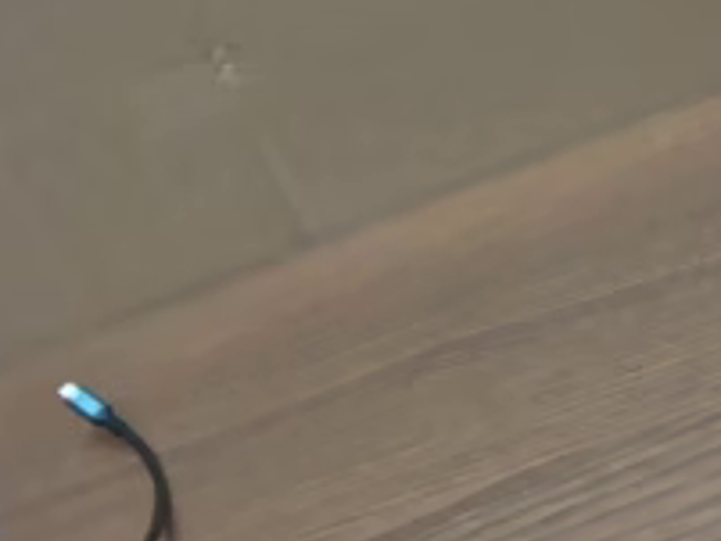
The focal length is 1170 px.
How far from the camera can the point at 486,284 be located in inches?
21.41

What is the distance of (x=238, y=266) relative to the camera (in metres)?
0.69

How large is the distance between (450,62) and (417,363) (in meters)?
0.18

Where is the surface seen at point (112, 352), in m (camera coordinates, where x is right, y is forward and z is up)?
(-0.133, 0.674, -0.044)

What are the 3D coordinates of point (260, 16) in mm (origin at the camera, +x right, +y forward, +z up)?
(-51, 616, 135)

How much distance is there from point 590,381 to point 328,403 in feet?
0.42

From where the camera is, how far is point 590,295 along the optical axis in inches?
19.53

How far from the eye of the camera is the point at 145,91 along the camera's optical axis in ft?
2.11

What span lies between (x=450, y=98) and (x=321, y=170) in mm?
84

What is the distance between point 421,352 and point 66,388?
0.20 meters

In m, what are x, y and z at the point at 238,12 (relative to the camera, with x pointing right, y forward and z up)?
(-0.062, 0.616, 0.137)

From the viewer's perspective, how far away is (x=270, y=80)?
0.63 metres

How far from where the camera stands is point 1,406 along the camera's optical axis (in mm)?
680

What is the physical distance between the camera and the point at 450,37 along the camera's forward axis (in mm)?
611

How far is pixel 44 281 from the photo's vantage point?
708 mm

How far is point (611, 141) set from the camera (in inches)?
24.20

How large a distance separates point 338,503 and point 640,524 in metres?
0.13

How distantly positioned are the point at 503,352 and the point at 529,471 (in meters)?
0.08
